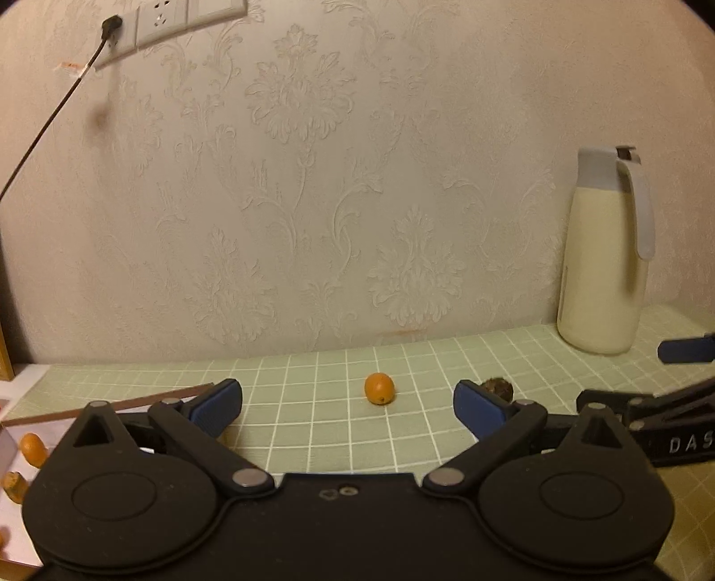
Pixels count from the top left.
Where along the depth axis is the spot at pixel (x=574, y=255), counting from the camera? (in millimeters) Tell me briefly.
Its depth is about 364 mm.

Where along the depth axis is the spot at pixel (x=156, y=268), counting from the camera? (in millimeters) Tell me briefly.
Its depth is about 425 mm.

Where along the depth axis is the spot at pixel (x=317, y=90), counting from the camera? (in millimeters) Tell me briefly.
Its depth is about 356 mm.

